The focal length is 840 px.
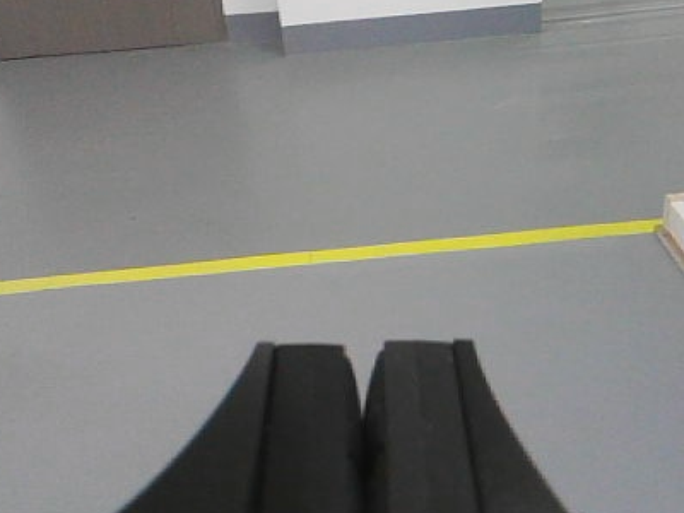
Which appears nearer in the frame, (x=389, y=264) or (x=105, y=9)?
(x=389, y=264)

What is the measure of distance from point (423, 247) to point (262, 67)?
1350 millimetres

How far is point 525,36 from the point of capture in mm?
2920

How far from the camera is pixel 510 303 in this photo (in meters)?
1.614

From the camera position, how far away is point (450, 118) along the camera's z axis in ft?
7.808

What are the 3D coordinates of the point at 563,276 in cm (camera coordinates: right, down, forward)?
(43.7, 3.8, 167.4)

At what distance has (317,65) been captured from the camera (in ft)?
9.446

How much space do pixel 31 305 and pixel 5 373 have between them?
22.2cm

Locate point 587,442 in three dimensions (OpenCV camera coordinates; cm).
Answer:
(37.0, 27.9, 130.3)

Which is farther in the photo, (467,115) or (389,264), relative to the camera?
(467,115)

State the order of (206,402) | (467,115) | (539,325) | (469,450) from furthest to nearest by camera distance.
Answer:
(467,115) → (539,325) → (206,402) → (469,450)

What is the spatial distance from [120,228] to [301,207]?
433 mm

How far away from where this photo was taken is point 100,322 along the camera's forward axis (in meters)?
1.705

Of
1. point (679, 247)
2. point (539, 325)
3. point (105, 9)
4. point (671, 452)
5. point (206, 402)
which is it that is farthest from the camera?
point (105, 9)

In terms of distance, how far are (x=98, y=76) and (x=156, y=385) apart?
1.796m

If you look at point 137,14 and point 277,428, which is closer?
point 277,428

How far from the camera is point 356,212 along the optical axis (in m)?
1.974

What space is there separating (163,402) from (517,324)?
0.642 metres

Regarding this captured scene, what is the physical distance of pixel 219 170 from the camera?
7.390 feet

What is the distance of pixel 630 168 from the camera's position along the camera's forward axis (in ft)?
6.669

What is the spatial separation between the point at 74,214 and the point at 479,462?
2.133 meters

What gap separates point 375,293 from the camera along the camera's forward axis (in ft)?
5.538

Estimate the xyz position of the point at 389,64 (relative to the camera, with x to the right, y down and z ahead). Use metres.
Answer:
(0.158, -0.654, 2.826)
